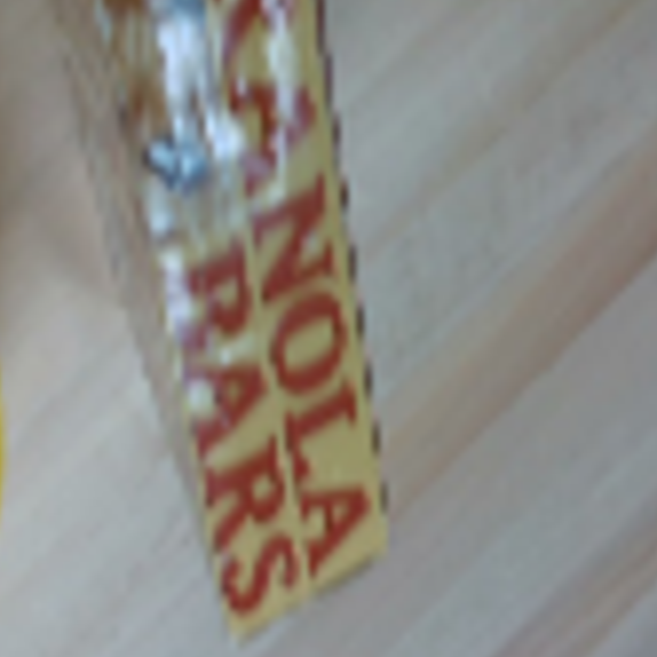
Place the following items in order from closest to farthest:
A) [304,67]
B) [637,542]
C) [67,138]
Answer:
1. [304,67]
2. [67,138]
3. [637,542]

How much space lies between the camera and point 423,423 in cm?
34.0

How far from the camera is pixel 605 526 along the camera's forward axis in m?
0.39

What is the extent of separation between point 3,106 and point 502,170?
0.16 meters

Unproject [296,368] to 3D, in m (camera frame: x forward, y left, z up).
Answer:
(0.172, 0.006, -0.005)

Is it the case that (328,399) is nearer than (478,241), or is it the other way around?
(328,399)

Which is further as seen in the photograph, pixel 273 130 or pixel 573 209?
pixel 573 209

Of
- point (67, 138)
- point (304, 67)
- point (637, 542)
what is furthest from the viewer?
point (637, 542)

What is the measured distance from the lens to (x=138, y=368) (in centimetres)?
29.7

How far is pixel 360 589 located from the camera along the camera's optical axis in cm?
35.0

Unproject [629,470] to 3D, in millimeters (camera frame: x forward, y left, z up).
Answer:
(383, -119, -42)

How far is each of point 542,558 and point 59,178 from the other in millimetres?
213

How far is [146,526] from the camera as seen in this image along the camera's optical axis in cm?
31.2

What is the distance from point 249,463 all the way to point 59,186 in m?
0.13

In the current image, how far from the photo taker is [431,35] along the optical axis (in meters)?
0.30

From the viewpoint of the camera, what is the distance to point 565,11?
0.32 meters

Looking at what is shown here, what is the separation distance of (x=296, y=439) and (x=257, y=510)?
0.040 feet

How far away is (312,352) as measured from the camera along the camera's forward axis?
17.2 centimetres

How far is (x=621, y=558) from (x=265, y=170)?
0.928 feet

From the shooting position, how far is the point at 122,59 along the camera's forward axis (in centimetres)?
15.4

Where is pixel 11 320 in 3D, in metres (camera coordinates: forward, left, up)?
(0.279, 0.089, 0.002)

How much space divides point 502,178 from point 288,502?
171 millimetres

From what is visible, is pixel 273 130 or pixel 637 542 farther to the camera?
pixel 637 542
